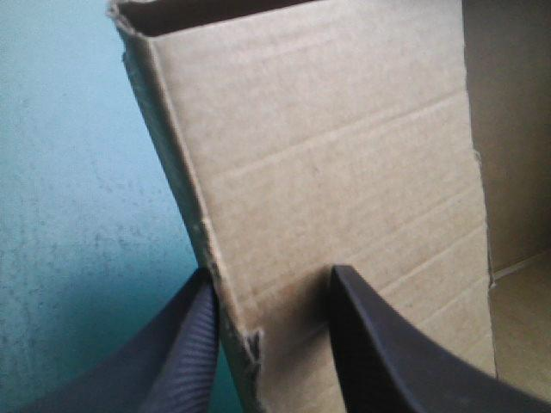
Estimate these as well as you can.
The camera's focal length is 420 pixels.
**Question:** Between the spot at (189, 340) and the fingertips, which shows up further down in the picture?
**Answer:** The spot at (189, 340)

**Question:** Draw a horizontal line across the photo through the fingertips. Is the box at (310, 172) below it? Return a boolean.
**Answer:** False

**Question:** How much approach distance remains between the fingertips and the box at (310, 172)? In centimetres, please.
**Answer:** 0.6 cm

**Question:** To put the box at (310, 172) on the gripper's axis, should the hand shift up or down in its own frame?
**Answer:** Up

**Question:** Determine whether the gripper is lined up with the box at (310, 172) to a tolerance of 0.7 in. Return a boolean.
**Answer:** False

